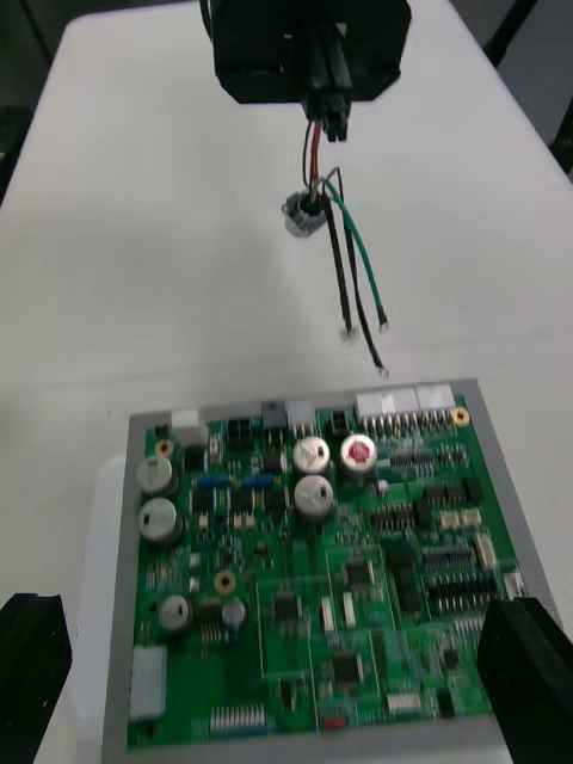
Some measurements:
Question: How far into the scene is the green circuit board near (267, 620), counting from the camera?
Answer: 20 centimeters

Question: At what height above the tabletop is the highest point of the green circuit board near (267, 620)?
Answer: 16 centimeters

